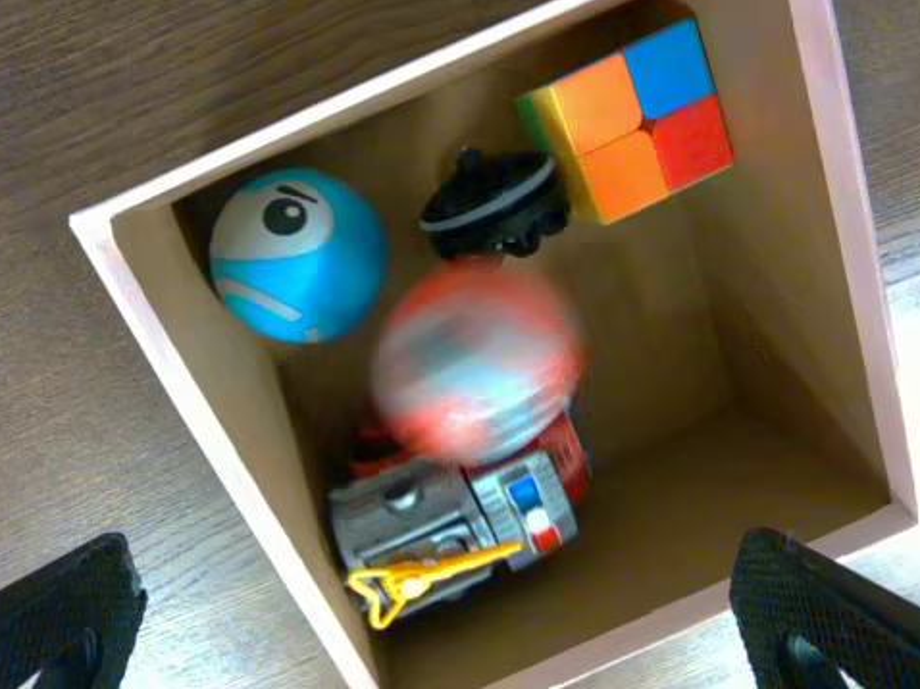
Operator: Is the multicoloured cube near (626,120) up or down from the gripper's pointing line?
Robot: Up
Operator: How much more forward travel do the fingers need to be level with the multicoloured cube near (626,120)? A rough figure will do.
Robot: Approximately 6 in
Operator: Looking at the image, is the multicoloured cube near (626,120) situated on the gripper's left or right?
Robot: Right
